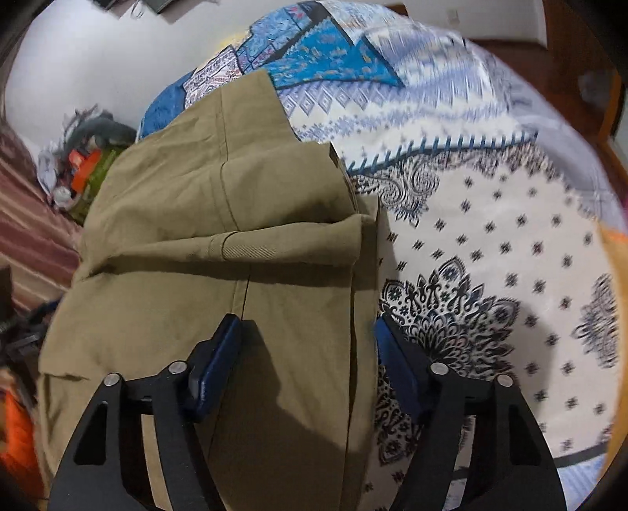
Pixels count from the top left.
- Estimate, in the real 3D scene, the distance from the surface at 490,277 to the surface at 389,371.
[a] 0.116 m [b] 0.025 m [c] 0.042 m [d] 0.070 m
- d
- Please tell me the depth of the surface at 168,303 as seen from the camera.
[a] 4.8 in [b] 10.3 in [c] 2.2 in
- a
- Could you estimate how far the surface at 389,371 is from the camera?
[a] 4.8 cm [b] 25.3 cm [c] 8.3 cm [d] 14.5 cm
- c
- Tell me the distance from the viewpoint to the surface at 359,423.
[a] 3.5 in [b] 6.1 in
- a
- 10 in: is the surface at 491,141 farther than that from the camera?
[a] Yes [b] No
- b
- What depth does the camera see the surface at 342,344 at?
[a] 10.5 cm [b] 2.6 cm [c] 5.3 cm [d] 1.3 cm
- a
